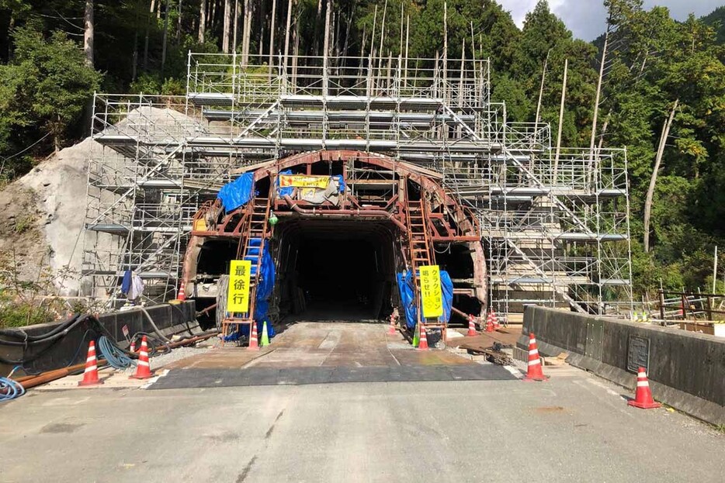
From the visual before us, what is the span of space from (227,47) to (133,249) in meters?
23.9

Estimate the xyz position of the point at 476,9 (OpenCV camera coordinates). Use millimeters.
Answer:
(10421, -21124, 44812)

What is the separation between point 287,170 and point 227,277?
522cm

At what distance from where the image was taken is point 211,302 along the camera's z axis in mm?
22109

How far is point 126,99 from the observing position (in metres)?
31.1

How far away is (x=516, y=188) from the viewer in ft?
72.3

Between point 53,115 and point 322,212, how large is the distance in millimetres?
15811

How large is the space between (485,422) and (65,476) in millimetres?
4844

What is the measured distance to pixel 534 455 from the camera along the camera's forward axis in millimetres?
5316

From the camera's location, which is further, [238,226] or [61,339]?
[238,226]

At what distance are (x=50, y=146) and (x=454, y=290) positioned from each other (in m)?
22.1

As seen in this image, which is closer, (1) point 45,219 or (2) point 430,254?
(2) point 430,254

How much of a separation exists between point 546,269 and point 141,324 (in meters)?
18.2

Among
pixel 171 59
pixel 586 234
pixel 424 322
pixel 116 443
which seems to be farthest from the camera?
pixel 171 59

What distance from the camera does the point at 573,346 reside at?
34.1 feet

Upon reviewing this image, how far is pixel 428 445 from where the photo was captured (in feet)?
18.6

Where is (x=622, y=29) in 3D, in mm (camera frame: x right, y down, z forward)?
(21210, -17373, 40219)

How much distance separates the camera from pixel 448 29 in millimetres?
42469

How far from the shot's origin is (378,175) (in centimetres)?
2417

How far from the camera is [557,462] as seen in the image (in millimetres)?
5117

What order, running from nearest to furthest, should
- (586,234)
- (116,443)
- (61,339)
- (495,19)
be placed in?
(116,443) → (61,339) → (586,234) → (495,19)

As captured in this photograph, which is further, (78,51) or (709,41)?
(709,41)

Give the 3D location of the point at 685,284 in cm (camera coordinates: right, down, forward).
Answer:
(1955, 263, 2984)
